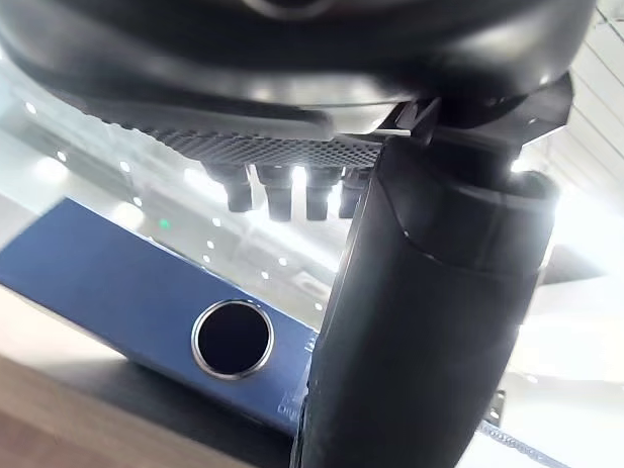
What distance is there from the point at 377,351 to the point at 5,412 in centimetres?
15.0

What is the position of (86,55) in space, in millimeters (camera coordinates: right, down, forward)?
(-29, -23, 41)

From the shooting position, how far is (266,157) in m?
0.096

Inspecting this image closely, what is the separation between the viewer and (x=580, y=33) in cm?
4.2

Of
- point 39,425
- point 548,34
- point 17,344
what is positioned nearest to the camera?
point 548,34

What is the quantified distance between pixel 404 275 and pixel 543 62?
3.7cm

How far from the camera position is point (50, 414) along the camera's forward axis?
116 mm

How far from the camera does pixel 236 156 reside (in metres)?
0.097

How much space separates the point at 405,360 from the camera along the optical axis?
0.049m

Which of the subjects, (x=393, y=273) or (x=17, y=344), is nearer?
(x=393, y=273)

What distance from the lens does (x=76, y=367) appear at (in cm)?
14.8

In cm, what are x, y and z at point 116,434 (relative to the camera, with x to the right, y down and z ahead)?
(-7.9, 8.1, 12.1)

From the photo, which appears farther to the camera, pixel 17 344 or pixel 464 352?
pixel 17 344

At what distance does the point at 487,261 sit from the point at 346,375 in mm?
33

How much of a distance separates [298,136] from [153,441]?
0.455 feet

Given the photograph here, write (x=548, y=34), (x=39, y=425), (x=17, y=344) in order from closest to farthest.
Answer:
(x=548, y=34), (x=39, y=425), (x=17, y=344)

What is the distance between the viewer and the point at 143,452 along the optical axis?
12.2 cm

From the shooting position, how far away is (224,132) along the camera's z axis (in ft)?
0.198

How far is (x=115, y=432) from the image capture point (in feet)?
0.398

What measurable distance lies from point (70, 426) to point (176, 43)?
0.147 m

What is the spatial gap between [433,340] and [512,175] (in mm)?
28

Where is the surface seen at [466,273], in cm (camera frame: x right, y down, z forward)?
(2.3, 0.6, 4.3)

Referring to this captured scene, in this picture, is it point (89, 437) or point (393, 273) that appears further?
point (89, 437)
